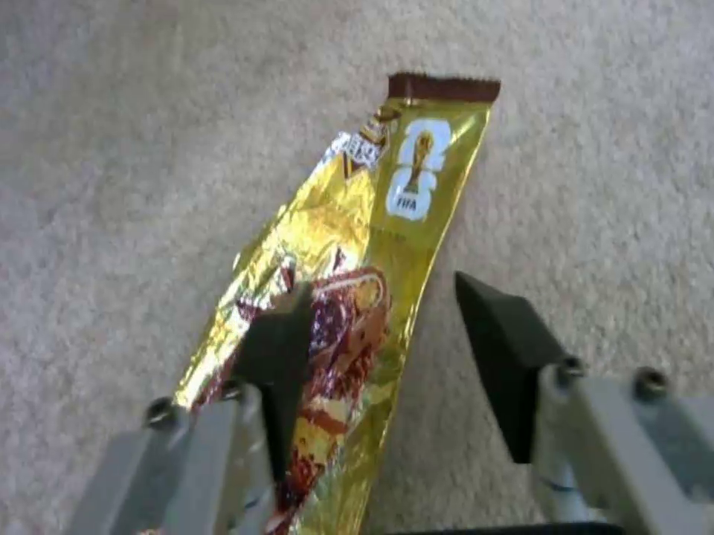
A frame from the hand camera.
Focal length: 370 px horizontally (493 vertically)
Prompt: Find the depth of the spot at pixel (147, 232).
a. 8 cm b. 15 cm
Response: b

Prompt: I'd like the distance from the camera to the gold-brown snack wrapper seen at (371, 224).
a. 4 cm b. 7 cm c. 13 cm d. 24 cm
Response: c

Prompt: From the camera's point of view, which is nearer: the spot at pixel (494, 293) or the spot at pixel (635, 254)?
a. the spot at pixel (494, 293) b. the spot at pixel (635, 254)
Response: a

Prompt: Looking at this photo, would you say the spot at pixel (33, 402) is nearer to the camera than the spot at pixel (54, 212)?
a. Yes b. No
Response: a

